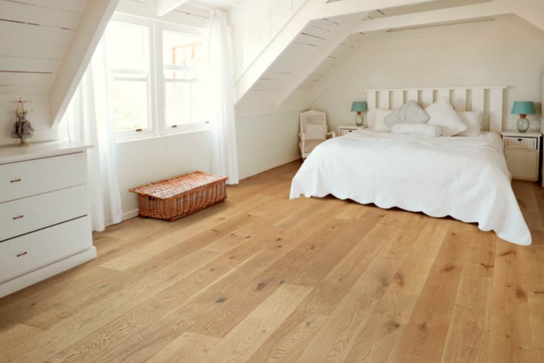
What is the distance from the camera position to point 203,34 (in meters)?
4.90

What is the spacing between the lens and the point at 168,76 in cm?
462

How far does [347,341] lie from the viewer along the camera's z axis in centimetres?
207

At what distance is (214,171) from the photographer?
5242 millimetres

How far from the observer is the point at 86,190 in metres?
3.07

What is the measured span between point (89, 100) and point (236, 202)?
1791 millimetres

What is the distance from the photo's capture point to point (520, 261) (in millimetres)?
2980

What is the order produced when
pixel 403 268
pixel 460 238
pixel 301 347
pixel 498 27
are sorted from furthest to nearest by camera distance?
pixel 498 27, pixel 460 238, pixel 403 268, pixel 301 347

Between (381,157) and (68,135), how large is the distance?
279cm

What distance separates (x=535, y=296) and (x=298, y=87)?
14.8 feet

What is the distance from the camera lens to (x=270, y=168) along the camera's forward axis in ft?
21.2

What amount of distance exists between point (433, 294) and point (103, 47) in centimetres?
309

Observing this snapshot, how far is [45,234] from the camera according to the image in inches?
110

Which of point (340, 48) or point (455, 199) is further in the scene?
point (340, 48)

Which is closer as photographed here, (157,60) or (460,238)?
(460,238)

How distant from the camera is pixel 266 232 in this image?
3676 millimetres

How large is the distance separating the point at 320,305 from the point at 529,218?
2.51 metres

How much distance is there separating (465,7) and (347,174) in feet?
7.42

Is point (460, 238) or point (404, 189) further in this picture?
point (404, 189)

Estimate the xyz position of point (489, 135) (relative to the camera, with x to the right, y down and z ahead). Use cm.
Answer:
(252, -53, 507)

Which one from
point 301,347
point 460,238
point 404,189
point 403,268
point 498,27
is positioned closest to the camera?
point 301,347

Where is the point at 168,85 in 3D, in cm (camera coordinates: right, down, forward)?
(-109, -101, 461)

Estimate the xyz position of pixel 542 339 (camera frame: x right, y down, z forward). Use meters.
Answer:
(1.26, 0.73, 2.04)
